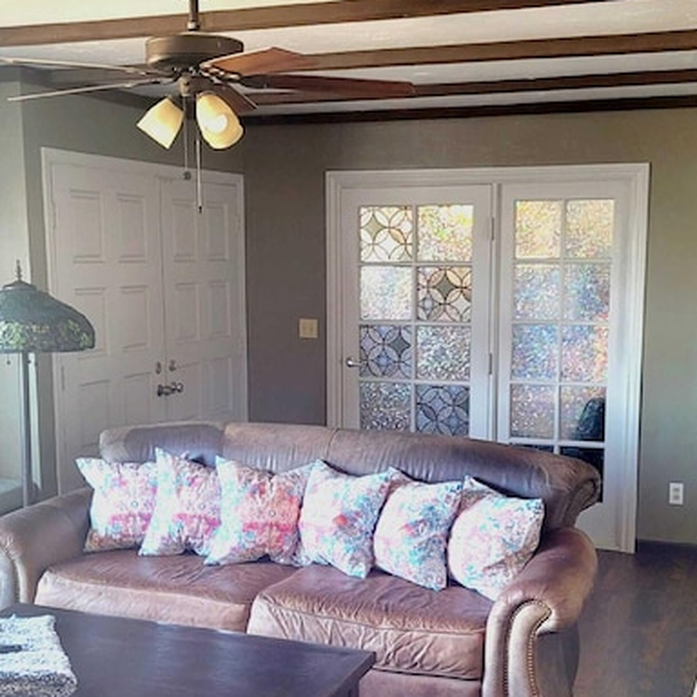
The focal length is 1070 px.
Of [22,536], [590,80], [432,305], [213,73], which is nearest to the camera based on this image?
[213,73]

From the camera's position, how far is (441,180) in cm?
593

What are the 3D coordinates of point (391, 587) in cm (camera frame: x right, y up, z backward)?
(14, -79, -353)

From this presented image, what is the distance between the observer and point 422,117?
19.3 ft

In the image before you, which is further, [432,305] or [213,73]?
[432,305]

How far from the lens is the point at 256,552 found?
3845mm

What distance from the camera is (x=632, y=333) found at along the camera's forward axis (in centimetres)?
561

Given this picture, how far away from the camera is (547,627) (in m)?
3.12

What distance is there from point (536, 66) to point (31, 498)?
2.81 m

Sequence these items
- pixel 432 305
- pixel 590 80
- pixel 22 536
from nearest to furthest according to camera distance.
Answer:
pixel 22 536 → pixel 590 80 → pixel 432 305

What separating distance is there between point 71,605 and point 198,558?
0.48m

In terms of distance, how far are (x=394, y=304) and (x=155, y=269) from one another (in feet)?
4.55

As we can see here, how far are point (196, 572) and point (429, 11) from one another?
202 cm

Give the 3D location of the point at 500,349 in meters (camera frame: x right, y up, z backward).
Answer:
(0.83, -0.01, -5.90)

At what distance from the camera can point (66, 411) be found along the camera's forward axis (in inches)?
196

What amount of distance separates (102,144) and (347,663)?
322 centimetres

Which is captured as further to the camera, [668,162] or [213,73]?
[668,162]

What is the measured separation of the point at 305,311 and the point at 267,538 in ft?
8.84

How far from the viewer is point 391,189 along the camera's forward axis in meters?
6.08

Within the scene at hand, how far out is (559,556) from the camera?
338 cm

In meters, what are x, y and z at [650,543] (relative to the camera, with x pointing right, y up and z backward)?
(1.62, -1.05, -5.70)

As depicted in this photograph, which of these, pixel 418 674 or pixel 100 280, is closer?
pixel 418 674

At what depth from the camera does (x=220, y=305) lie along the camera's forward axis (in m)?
6.30
